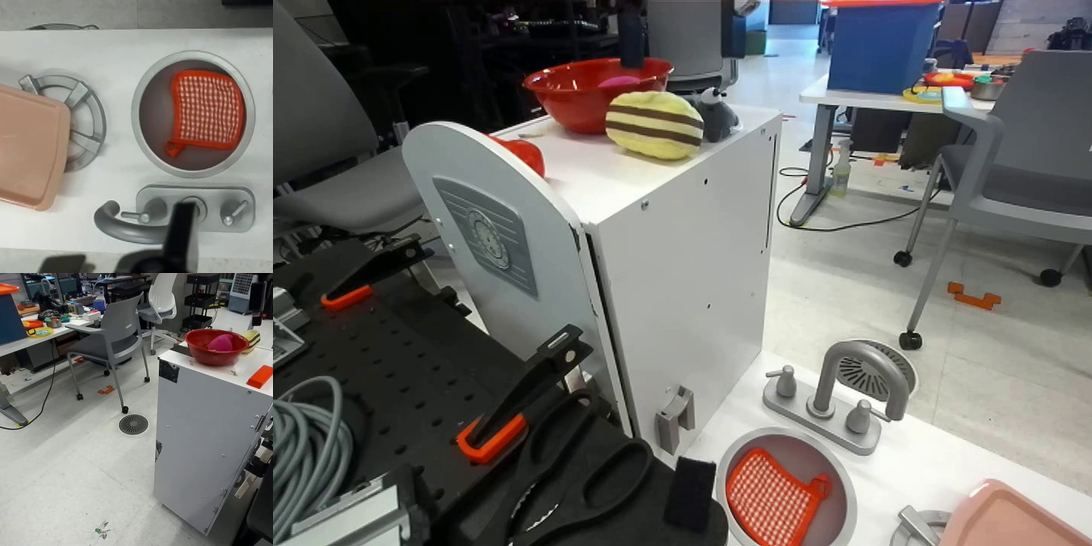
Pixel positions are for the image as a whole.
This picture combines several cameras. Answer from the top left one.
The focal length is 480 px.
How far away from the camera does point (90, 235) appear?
678 mm

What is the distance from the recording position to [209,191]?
0.615m

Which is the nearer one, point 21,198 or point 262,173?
point 262,173

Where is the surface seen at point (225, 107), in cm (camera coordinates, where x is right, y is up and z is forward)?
(11.8, 4.0, 63.0)

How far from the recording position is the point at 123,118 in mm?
649

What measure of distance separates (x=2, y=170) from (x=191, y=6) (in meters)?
0.559

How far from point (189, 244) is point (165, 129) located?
0.539 meters

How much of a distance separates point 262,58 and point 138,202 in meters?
0.246

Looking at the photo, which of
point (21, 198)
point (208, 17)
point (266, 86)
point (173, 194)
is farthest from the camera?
point (208, 17)

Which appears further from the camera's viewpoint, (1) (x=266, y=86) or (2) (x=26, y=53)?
(2) (x=26, y=53)

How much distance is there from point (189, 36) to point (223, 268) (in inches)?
26.37

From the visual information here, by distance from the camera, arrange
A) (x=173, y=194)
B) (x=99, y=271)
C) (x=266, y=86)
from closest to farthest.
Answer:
(x=266, y=86) → (x=173, y=194) → (x=99, y=271)

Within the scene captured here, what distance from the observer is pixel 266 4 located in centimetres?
94.9

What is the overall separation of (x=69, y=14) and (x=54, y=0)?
0.151 ft

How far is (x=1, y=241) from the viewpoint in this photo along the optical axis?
0.727 metres

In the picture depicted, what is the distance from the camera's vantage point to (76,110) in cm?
65.9

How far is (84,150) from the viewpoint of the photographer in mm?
662

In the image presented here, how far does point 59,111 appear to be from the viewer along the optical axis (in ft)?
2.117

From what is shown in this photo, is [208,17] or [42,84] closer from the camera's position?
[42,84]

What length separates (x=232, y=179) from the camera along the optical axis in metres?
0.612

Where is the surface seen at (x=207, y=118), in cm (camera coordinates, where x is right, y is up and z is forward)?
(9.6, 2.5, 64.8)

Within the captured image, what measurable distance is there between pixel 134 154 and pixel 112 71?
0.363 ft

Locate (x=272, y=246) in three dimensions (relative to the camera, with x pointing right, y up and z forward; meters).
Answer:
(0.176, -0.144, 0.598)
